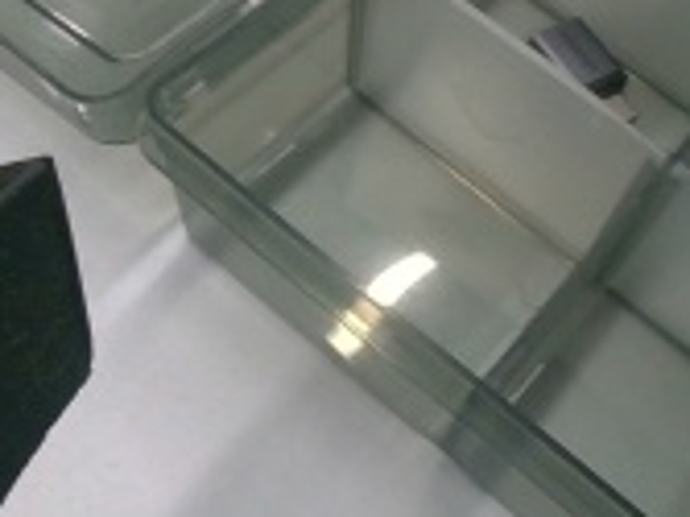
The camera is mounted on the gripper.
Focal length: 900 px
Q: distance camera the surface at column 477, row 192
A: 178 mm.
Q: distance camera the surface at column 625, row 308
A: 168 mm.
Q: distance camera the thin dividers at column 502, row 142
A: 162 mm.
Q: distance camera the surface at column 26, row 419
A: 84 mm.
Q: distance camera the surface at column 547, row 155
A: 154 mm.
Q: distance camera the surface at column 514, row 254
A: 172 mm.
